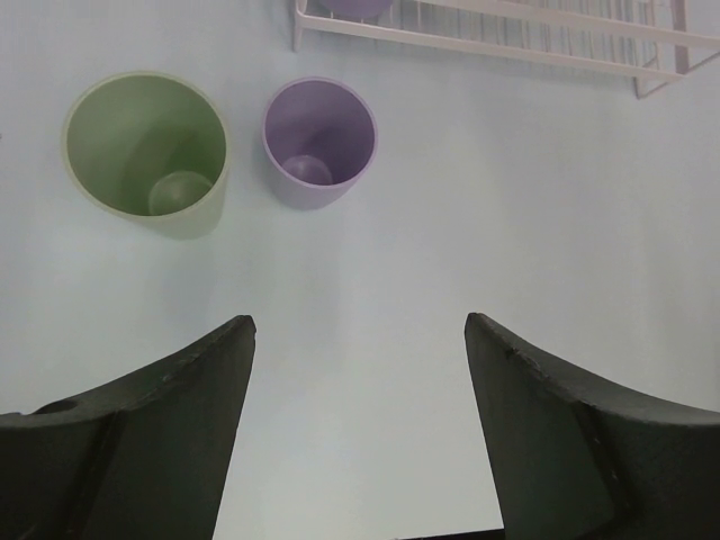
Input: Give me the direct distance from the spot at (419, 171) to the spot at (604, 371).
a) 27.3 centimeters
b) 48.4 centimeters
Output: a)
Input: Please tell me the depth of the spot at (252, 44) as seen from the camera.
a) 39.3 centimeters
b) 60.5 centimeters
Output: a)
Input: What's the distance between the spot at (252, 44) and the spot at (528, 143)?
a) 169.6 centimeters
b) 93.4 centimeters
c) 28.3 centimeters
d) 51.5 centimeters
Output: c)
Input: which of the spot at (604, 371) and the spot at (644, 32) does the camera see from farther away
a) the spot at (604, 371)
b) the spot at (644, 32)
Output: a)
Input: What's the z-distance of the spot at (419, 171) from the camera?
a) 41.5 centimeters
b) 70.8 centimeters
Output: a)
